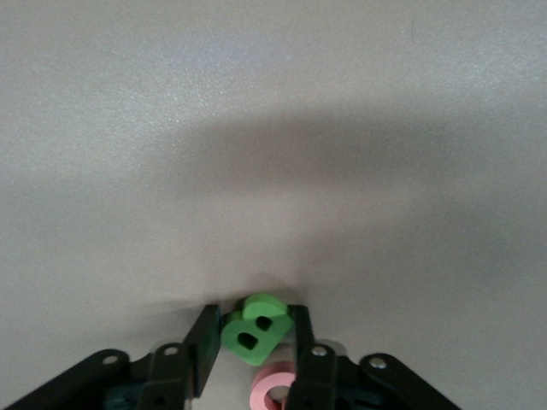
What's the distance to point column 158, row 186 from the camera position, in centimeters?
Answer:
It's 14.3 centimeters away.
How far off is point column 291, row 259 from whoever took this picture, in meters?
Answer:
I'd say 0.151 meters.
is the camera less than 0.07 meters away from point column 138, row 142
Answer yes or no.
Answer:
no
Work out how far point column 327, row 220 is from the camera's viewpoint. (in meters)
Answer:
I'd say 0.147 meters.
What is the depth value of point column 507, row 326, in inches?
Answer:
I'd say 6.3 inches.
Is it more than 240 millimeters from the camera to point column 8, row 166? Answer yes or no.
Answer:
no
